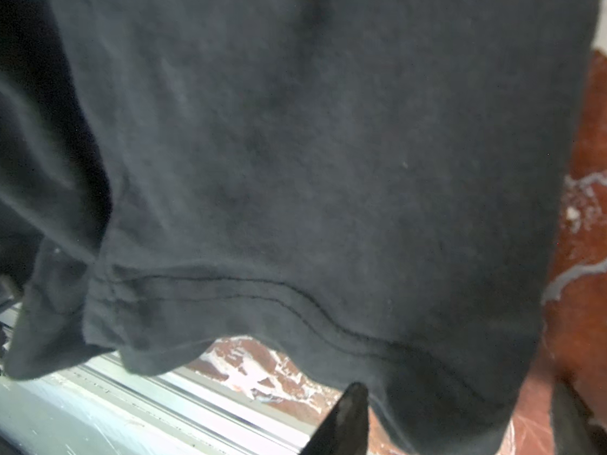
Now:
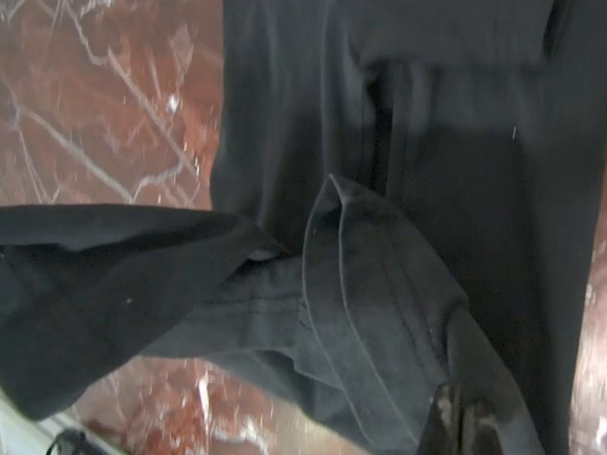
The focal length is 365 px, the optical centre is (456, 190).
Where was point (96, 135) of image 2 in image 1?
out of view
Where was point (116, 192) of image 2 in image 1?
out of view
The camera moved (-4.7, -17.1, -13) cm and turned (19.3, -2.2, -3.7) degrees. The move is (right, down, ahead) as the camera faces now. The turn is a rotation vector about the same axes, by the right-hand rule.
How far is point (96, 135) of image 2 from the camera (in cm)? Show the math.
Same point in image 1: out of view, so can't triangulate
Depth ≈ 32.9 cm
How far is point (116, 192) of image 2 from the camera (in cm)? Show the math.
Same point in image 1: out of view, so can't triangulate
Depth ≈ 32.8 cm
